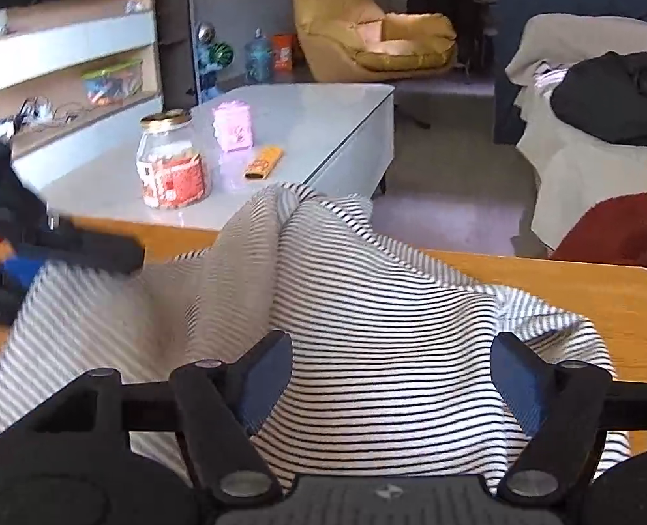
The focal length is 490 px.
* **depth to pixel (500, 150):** 2114 millimetres
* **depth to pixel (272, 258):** 246 millimetres
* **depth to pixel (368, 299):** 248 millimetres
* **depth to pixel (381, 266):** 266 millimetres
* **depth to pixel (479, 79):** 3649 millimetres
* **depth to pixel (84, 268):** 195 millimetres
